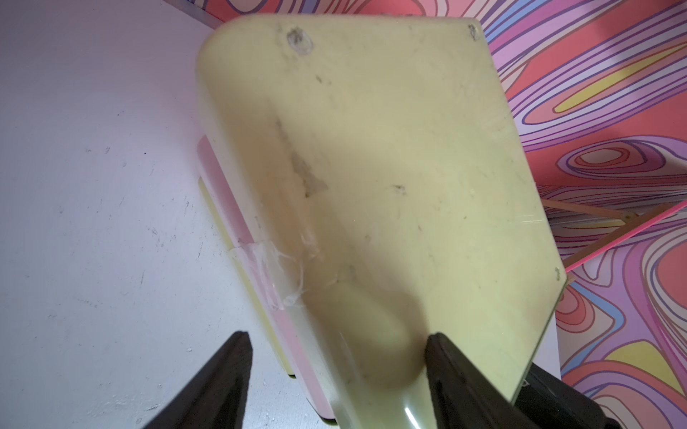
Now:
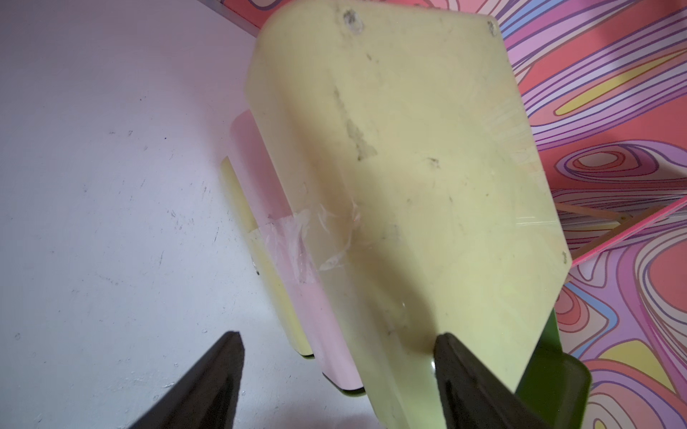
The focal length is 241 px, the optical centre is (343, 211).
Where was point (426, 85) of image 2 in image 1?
[392, 104]
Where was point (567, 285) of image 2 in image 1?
[572, 285]
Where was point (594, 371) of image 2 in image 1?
[599, 373]
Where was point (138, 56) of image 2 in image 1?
[114, 69]
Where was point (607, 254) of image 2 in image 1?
[612, 252]
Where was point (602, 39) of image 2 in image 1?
[601, 33]
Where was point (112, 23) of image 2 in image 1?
[87, 37]
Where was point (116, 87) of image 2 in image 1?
[92, 103]
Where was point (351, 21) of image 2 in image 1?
[297, 41]
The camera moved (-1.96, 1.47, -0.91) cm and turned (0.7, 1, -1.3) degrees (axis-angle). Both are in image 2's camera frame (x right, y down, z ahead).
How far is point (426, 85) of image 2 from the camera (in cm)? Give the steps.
Match in image 1: (392, 104)
Lens distortion: small, but non-square pixels can throw off triangulation
Estimated depth ≈ 11.9 cm
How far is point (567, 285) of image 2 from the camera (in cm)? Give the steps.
Match in image 1: (572, 285)
Lens distortion: small
With the camera's turn undone = (572, 285) rotated by (-0.7, -1, 1.3) degrees = (563, 292)
Disparity in y = 292 − 285 = 7 px, too small to triangulate
Estimated depth ≈ 70.2 cm
